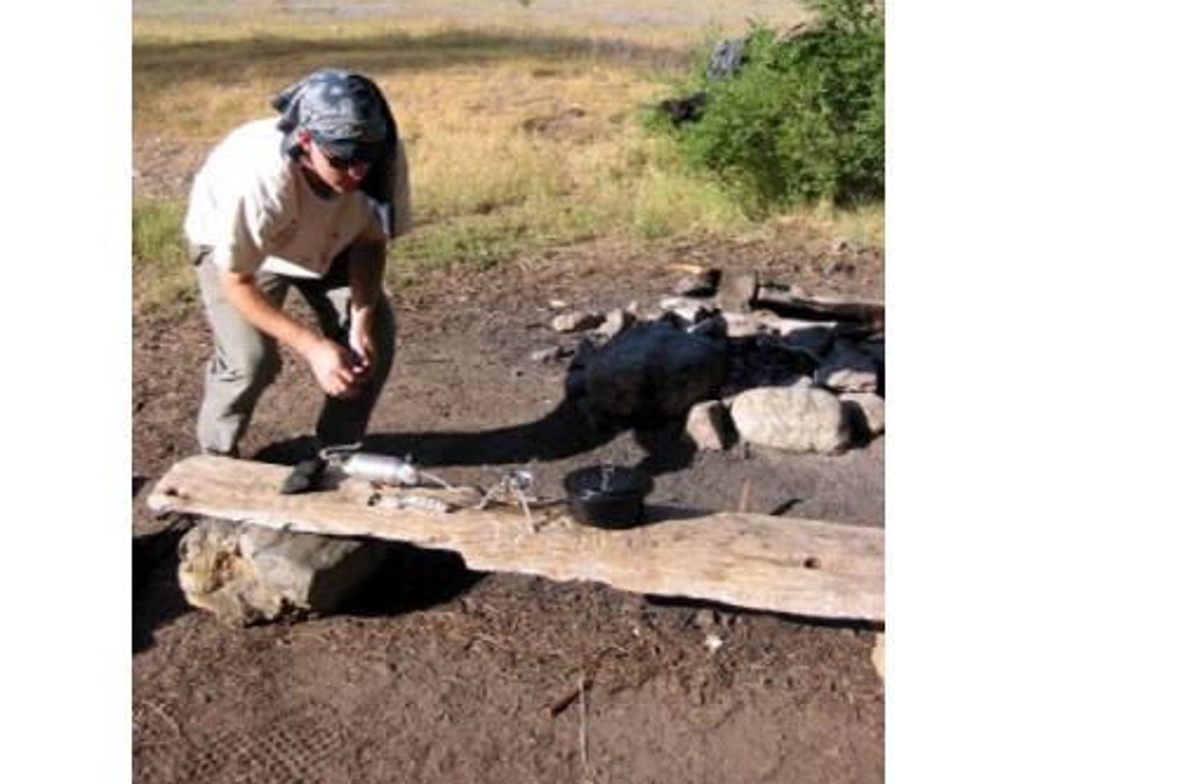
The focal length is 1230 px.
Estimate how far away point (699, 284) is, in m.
5.05
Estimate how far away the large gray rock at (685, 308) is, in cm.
469.5
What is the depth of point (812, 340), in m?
4.34
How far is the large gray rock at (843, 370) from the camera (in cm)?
400.8
